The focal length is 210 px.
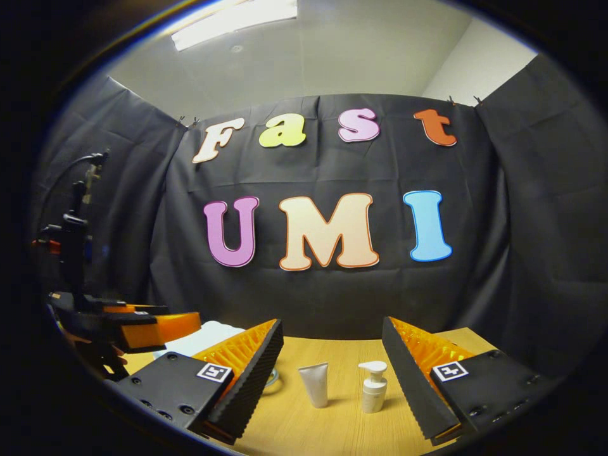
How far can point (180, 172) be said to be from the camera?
40.79 inches

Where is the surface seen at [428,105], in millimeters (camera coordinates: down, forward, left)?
(-939, 910, -767)

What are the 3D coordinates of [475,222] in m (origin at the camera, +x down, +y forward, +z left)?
(-0.034, 0.621, -0.710)

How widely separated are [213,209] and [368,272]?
73.4 centimetres

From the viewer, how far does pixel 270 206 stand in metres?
0.836

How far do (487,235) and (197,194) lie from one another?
1.403 m

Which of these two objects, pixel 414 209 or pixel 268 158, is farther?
pixel 268 158

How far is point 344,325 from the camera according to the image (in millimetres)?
672

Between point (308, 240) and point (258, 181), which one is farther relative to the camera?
point (258, 181)

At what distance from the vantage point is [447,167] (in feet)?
2.411

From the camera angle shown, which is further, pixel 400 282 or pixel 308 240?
pixel 308 240

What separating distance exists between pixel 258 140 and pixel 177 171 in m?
0.557

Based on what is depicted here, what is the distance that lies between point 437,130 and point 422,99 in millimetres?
423

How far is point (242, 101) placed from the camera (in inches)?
82.80

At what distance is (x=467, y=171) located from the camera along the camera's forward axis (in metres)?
0.697

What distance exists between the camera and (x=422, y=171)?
29.94 inches

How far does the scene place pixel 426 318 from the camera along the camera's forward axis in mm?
586

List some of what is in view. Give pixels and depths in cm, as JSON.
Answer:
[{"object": "white tube", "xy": [315, 384], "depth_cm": 26.7}, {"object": "pump bottle", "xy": [373, 386], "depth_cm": 23.1}]
